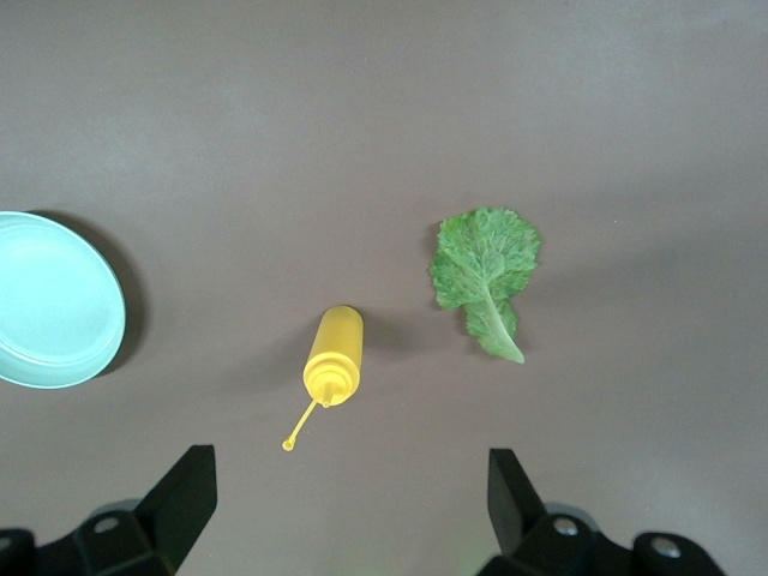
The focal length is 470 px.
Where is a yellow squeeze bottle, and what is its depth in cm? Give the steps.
Pixel: (334, 359)
Endpoints: (303, 374), (356, 389)
Apparent size = √((356 - 303)² + (389 - 374)²) = 55 px
Physical size ≈ 4.6 cm
Distance from the camera = focal length × physical size / apparent size = 470 × 4.6 / 55 = 39.3 cm
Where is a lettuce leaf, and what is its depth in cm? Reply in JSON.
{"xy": [484, 271], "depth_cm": 48.6}
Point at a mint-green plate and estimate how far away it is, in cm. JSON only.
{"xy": [48, 301], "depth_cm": 51.1}
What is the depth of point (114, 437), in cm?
56.7
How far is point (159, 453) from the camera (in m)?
0.574
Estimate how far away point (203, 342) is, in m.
0.532
